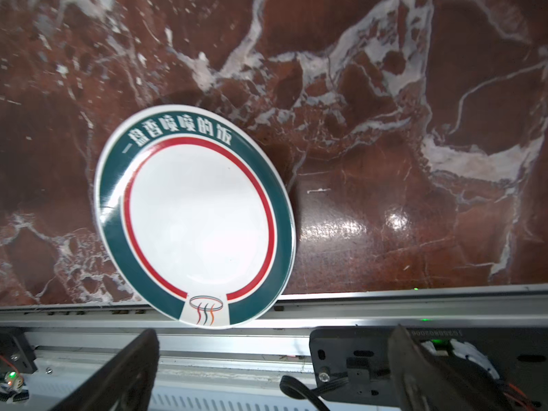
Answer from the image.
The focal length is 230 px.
Prompt: Tell me by how much point 188,339 is farther from the camera than point 424,258.
Response: by 80mm

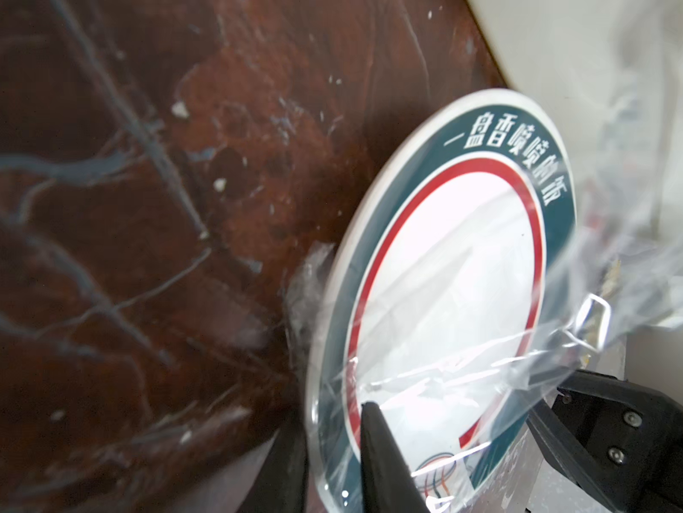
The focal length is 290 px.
Prompt: Tell me by how much point 420,334 is farther from the camera than point 294,84.
Response: by 54mm

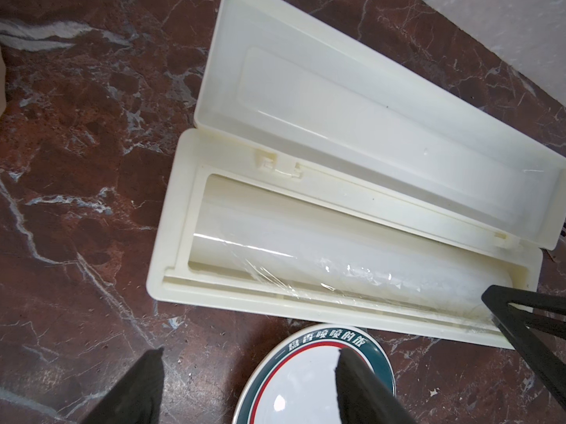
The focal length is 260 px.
Prompt: Tell me by how much point 423,9 is farther from the camera than point 320,80.
Response: by 141mm

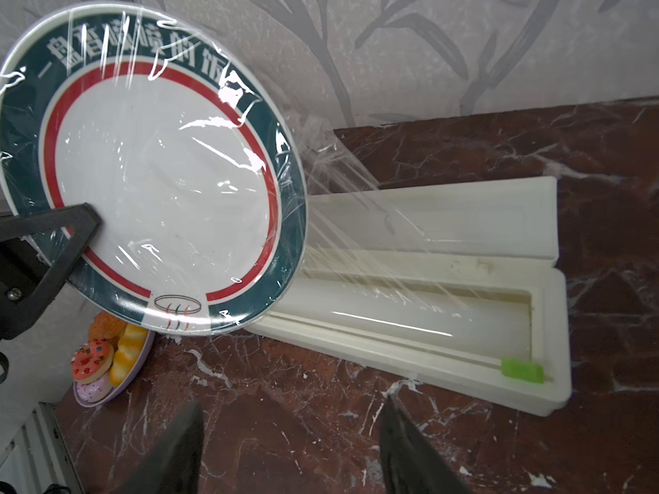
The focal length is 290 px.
Prompt: Tell me by how much point 574,218 is farther from the camera than point 237,293.
Response: by 162mm

